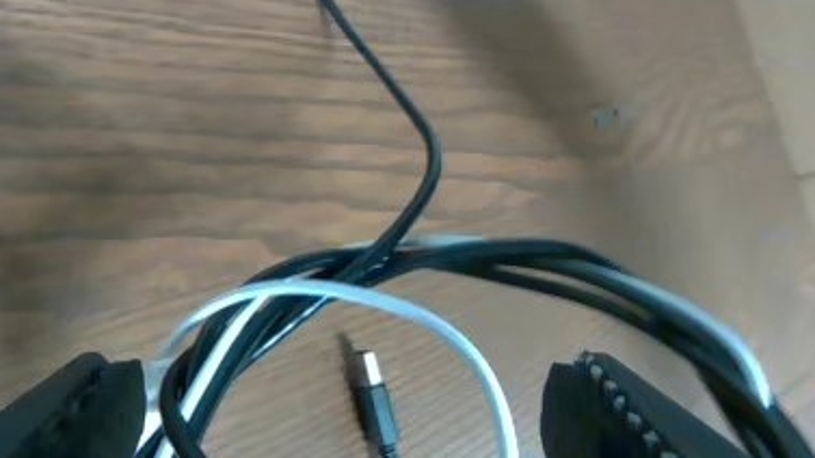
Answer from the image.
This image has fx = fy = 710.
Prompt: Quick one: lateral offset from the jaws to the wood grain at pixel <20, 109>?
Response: left 9.7cm

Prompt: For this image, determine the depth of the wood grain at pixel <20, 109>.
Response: 20.8cm

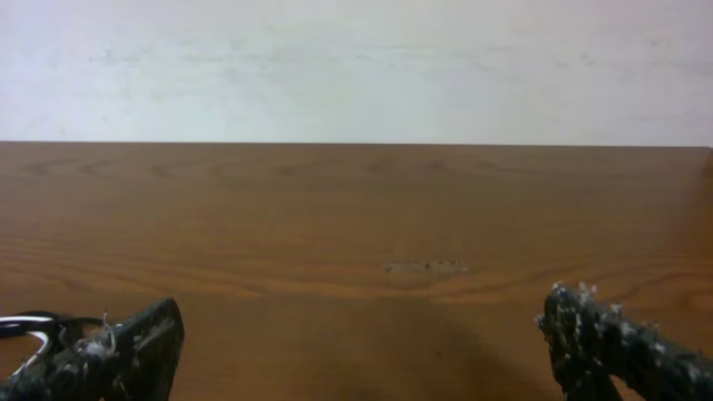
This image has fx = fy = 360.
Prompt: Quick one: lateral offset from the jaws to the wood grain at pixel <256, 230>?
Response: left 11.1cm

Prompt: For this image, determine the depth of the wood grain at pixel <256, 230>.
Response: 40.8cm

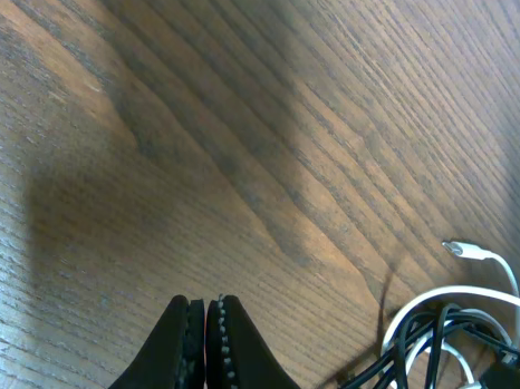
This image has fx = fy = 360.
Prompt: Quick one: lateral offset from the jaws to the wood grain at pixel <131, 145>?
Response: left 2.8cm

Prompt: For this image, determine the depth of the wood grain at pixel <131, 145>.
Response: 13.6cm

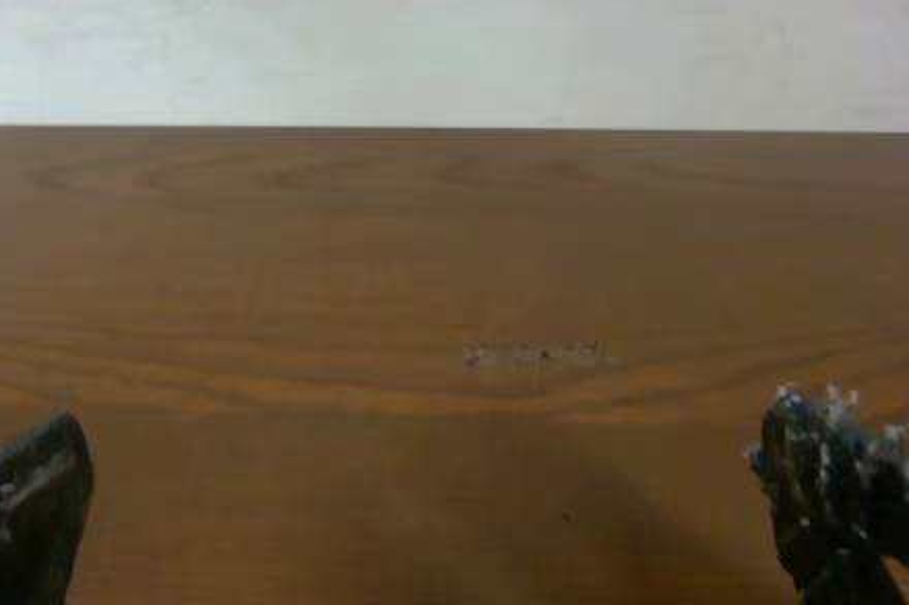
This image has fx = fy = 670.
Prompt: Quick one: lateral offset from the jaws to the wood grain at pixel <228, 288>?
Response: left 11.1cm

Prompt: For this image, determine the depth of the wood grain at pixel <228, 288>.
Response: 40.8cm

